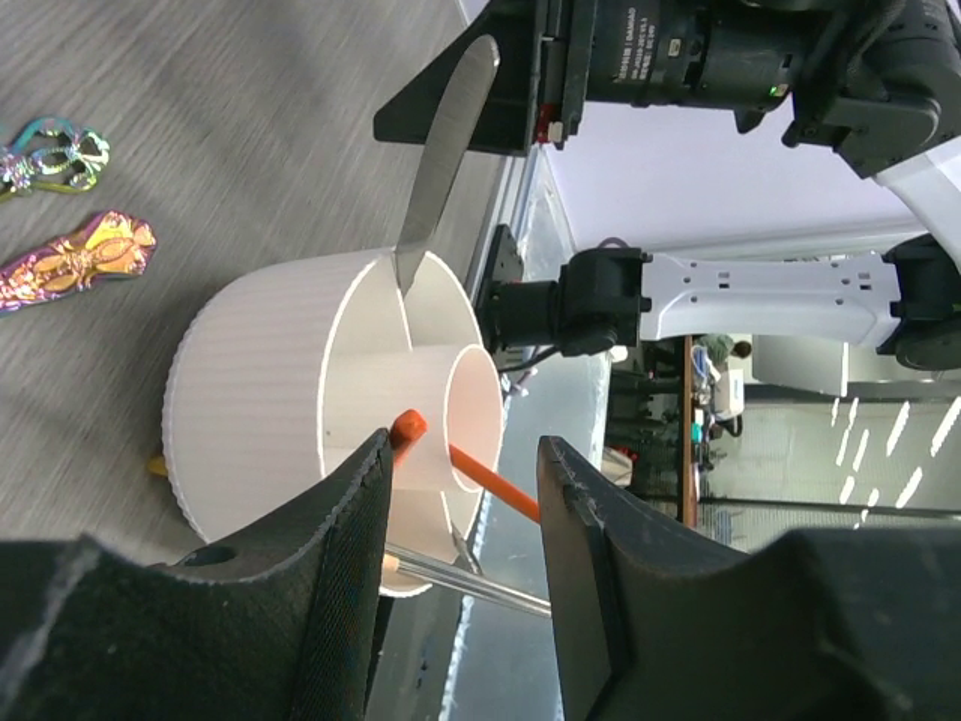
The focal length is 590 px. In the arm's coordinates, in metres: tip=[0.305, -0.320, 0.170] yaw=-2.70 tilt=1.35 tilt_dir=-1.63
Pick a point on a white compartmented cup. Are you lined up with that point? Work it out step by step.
White compartmented cup: at (308, 353)
Spot straight below the gripper: (78, 441)
Gap right in the picture ≈ 0.019 m
Gap up in the picture ≈ 0.030 m
Picture right, in the arm's axes = (cos(yaw), sin(yaw)) = (cos(-2.70), sin(-2.70)) = (-0.904, -0.427)
Picture up, in the arm's axes = (-sin(yaw), cos(yaw)) = (0.427, -0.904)
Move = gap right * picture right + gap up * picture up = 0.019 * (-0.904, -0.427) + 0.030 * (0.427, -0.904) = (-0.004, -0.035) m
Goal = tip + move = (0.305, -0.320) + (-0.004, -0.035) = (0.301, -0.355) m
Length of the move = sqrt((-0.004)^2 + (-0.035)^2) = 0.035 m
Lined up (within 0.02 m)? 0.035 >= 0.02, so no
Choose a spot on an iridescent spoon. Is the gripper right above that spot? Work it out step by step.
Iridescent spoon: at (114, 244)
Spot straight below the gripper: (78, 441)
Gap right in the picture ≈ 0.002 m
Gap up in the picture ≈ 0.075 m
Picture right, in the arm's axes = (cos(yaw), sin(yaw)) = (cos(-2.70), sin(-2.70)) = (-0.904, -0.427)
Picture up, in the arm's axes = (-sin(yaw), cos(yaw)) = (0.427, -0.904)
Move = gap right * picture right + gap up * picture up = 0.002 * (-0.904, -0.427) + 0.075 * (0.427, -0.904) = (0.030, -0.069) m
Goal = tip + move = (0.305, -0.320) + (0.030, -0.069) = (0.335, -0.389) m
Length of the move = sqrt(0.030^2 + (-0.069)^2) = 0.075 m
Lined up (within 0.02 m)? 0.075 >= 0.02, so no
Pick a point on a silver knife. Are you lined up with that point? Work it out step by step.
Silver knife: at (466, 93)
Spot straight below the gripper: (78, 441)
Gap right in the picture ≈ -0.006 m, ignoring height (the point only appears right of the landing spot because of the viewpoint)
Gap up in the picture ≈ 0.091 m
Picture right, in the arm's axes = (cos(yaw), sin(yaw)) = (cos(-2.70), sin(-2.70)) = (-0.904, -0.427)
Picture up, in the arm's axes = (-sin(yaw), cos(yaw)) = (0.427, -0.904)
Move = gap right * picture right + gap up * picture up = -0.006 * (-0.904, -0.427) + 0.091 * (0.427, -0.904) = (0.044, -0.080) m
Goal = tip + move = (0.305, -0.320) + (0.044, -0.080) = (0.349, -0.400) m
Length of the move = sqrt(0.044^2 + (-0.080)^2) = 0.091 m
Lined up (within 0.02 m)? 0.091 >= 0.02, so no
